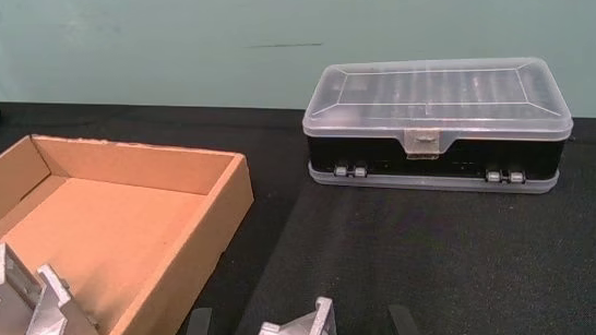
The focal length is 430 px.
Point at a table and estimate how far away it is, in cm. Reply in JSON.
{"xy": [529, 267], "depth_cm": 22.5}
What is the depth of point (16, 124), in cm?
48.1
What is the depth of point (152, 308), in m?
0.203
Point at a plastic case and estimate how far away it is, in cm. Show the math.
Position in the image: (432, 121)
Opposite edges: (302, 126), (572, 126)
Size in pixels = 572 − 302 = 270 px
Physical size ≈ 15.4 cm
Distance from the camera = focal length × physical size ÷ size in pixels = 430 × 15.4 ÷ 270 = 24.5 cm
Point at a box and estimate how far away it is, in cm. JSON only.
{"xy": [230, 194], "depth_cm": 26.9}
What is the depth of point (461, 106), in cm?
26.9
